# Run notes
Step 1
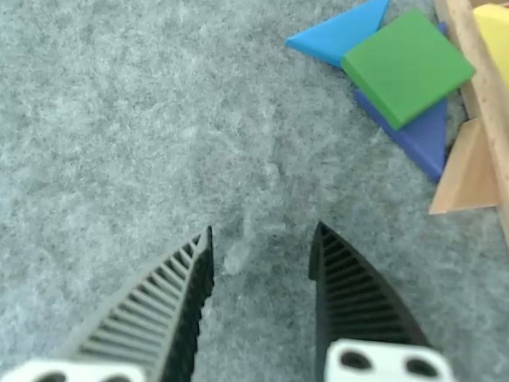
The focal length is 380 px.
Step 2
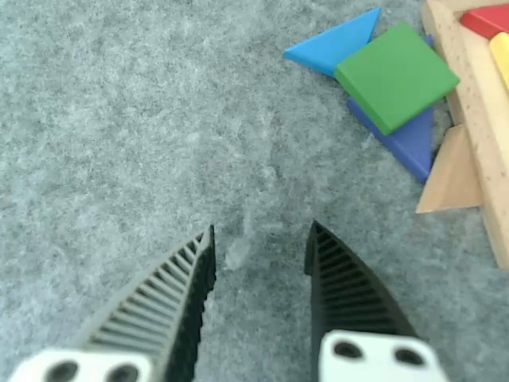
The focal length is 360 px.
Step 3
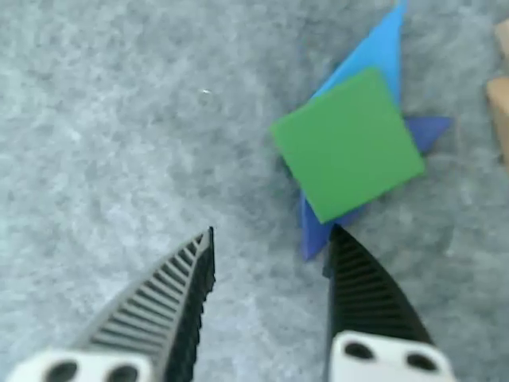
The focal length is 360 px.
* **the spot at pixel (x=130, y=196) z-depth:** 14cm
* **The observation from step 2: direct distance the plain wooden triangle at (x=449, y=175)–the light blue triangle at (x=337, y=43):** 7cm
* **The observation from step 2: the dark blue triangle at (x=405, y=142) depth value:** 15cm
